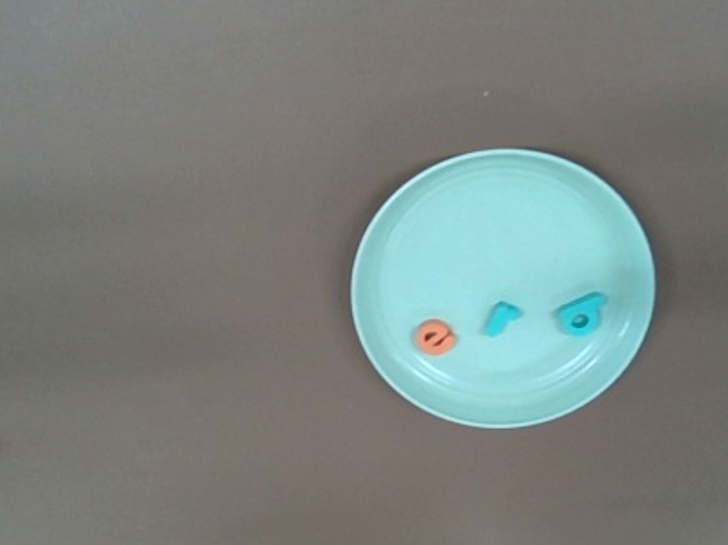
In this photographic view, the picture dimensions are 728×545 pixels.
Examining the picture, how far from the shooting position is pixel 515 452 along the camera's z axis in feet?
1.738

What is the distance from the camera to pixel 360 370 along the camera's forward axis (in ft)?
1.712

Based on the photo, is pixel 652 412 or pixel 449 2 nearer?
pixel 449 2

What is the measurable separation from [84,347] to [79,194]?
0.394 feet

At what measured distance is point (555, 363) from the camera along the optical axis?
49.0cm

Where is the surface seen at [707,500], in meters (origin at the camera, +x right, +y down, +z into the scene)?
(0.270, 0.179, 0.522)

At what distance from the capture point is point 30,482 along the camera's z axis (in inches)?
23.74

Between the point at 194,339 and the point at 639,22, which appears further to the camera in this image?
the point at 194,339

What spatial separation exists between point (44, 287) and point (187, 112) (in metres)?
0.176

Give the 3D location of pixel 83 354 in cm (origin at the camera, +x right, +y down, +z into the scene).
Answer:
(-21.3, 6.3, 54.8)

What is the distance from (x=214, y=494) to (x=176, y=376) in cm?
11.4

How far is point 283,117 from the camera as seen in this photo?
1.515 ft

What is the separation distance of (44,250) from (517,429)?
1.205 ft

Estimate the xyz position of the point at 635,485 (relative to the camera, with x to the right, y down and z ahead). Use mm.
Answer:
(213, 167, 526)

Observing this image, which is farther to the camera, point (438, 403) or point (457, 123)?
point (438, 403)

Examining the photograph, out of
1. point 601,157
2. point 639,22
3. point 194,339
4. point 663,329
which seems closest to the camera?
point 639,22

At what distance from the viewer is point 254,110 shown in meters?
0.462

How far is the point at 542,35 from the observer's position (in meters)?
0.423

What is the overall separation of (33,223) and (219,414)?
191 millimetres

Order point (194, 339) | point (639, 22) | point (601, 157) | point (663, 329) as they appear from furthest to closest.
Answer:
point (194, 339) > point (663, 329) > point (601, 157) > point (639, 22)

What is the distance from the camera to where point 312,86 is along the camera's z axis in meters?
0.452

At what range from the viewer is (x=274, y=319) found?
51.6 cm

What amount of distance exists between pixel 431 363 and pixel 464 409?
4.1 centimetres
